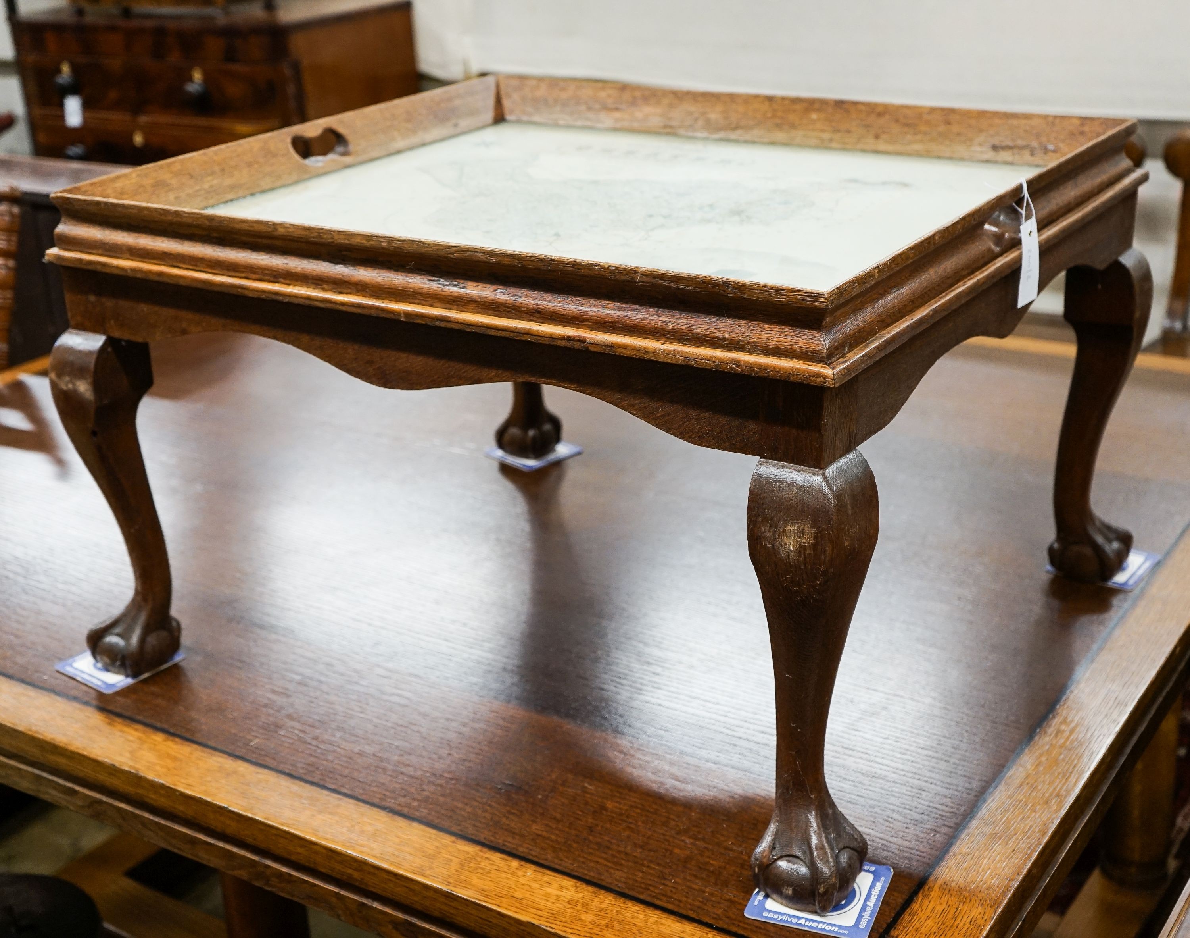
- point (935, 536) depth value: 6 feet
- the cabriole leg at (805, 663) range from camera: 4 feet
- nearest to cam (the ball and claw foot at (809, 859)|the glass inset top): the ball and claw foot
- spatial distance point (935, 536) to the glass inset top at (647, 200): 2 feet
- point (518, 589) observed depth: 6 feet
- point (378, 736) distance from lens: 5 feet
